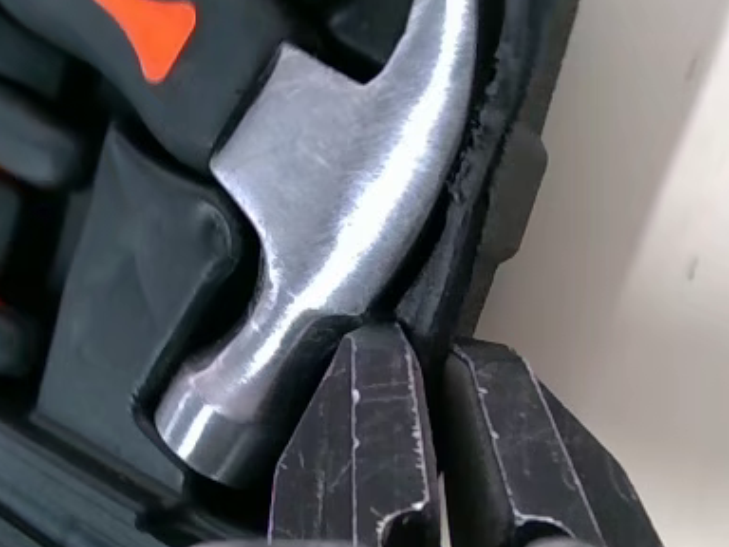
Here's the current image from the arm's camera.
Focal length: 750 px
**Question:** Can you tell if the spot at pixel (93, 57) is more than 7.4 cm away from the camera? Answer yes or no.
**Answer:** yes

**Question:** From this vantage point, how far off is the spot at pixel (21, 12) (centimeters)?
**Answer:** approx. 13.3 cm

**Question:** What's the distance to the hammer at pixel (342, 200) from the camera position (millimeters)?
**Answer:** approx. 102 mm

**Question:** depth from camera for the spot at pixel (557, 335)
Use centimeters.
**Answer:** approx. 11.4 cm

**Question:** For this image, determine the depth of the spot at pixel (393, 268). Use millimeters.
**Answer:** approx. 101 mm

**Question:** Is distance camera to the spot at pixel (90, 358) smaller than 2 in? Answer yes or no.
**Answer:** no

